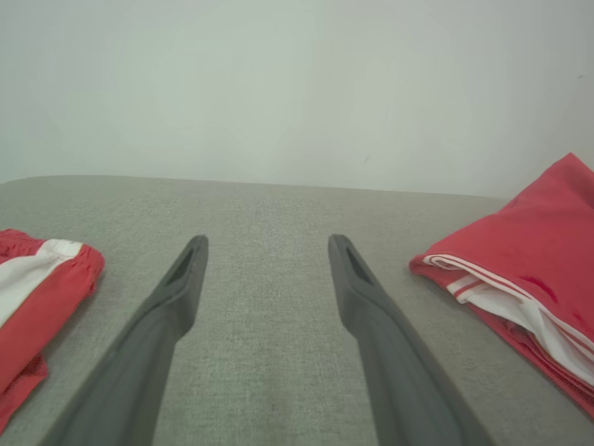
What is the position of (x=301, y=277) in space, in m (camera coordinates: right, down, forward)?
(0.003, 0.045, 0.246)

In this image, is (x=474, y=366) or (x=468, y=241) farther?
(x=468, y=241)

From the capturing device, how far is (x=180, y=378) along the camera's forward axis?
0.164 m

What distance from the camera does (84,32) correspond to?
0.435 m

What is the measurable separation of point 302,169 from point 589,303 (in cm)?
45.9

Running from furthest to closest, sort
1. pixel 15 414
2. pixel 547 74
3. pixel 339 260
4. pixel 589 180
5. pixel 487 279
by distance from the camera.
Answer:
pixel 547 74, pixel 589 180, pixel 487 279, pixel 15 414, pixel 339 260

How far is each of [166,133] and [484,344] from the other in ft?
1.777

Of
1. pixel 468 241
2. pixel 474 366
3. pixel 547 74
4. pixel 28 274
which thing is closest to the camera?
pixel 28 274

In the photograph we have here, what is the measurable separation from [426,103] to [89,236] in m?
0.582

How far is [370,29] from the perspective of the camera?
0.505 metres

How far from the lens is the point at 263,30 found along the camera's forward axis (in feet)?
1.570

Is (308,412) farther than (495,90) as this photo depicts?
No

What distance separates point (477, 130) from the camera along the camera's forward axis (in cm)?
61.9

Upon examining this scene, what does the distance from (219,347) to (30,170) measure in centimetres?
59.6

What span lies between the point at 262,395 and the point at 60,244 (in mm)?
176

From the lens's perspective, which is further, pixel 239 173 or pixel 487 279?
pixel 239 173

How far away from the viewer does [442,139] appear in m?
0.617

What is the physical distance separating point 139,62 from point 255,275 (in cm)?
44.2

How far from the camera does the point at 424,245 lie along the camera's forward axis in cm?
31.7

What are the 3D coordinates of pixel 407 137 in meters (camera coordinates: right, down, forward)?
(0.210, -0.163, 0.604)

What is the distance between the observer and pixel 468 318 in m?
0.236

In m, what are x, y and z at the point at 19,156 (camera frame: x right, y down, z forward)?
(-0.518, -0.127, 0.500)

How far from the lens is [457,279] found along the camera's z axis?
0.806 ft
